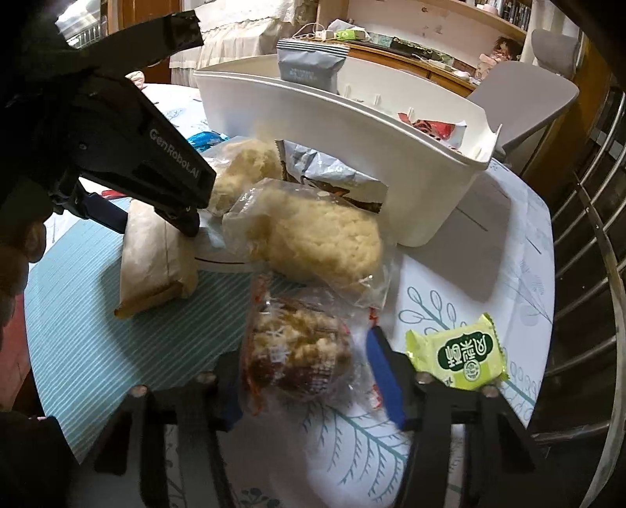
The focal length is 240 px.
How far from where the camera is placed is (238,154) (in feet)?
0.54

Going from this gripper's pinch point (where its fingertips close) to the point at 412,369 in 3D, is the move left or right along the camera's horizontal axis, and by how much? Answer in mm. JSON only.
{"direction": "right", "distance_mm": 38}

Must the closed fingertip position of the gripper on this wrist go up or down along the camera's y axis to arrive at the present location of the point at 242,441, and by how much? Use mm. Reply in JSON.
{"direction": "down", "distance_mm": 53}

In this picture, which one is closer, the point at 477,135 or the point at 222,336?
the point at 222,336

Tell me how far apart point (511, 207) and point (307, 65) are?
299 millimetres

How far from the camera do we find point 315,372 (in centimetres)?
9.8

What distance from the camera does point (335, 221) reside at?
136 millimetres

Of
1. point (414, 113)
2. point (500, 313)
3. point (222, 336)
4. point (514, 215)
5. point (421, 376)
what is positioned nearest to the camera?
point (421, 376)

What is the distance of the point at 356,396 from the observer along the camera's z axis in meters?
0.12

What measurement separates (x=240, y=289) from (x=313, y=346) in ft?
0.22

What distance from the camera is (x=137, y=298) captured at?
114 mm

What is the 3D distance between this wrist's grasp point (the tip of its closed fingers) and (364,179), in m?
0.10

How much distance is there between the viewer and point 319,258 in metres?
0.12

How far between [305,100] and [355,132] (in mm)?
43

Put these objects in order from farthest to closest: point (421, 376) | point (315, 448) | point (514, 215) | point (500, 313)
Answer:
point (514, 215), point (500, 313), point (315, 448), point (421, 376)

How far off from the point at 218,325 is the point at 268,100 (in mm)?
168

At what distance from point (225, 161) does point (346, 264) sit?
0.403ft

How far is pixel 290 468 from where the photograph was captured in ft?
0.30

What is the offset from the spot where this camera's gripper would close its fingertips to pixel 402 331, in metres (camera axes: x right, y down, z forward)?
(0.053, 0.002, 0.008)

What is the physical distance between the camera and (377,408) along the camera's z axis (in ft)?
0.37

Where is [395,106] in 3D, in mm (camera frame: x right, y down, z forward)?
(125, -249, 291)

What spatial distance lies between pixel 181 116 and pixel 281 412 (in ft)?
1.43

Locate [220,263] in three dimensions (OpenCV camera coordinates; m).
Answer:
(-0.062, -0.004, 0.152)

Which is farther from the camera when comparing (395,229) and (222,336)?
(395,229)

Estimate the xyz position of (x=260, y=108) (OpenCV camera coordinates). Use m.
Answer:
(-0.045, -0.135, 0.164)

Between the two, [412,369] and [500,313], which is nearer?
[412,369]

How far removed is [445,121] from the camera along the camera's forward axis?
253mm
